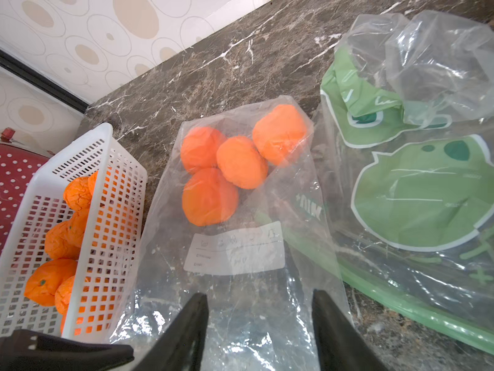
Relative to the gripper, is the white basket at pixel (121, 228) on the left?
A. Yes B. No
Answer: A. Yes
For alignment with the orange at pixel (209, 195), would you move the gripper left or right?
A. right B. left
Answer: B. left
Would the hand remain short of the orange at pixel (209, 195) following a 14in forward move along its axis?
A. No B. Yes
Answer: A. No
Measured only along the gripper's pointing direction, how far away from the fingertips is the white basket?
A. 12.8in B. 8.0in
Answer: B. 8.0in
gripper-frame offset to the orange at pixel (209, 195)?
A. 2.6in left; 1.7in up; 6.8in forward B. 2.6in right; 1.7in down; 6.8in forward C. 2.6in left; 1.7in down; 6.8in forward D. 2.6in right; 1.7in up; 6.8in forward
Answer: C. 2.6in left; 1.7in down; 6.8in forward
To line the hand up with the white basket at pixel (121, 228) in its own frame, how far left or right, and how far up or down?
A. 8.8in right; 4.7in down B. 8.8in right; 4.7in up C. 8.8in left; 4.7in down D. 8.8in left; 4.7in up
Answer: C. 8.8in left; 4.7in down
